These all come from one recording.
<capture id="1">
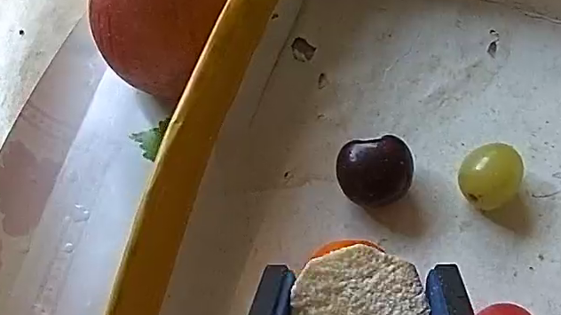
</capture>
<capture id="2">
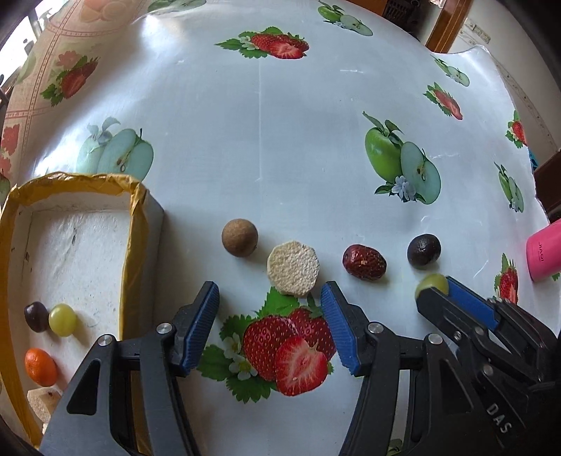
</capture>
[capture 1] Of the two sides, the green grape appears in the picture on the right.
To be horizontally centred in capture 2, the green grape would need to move left.
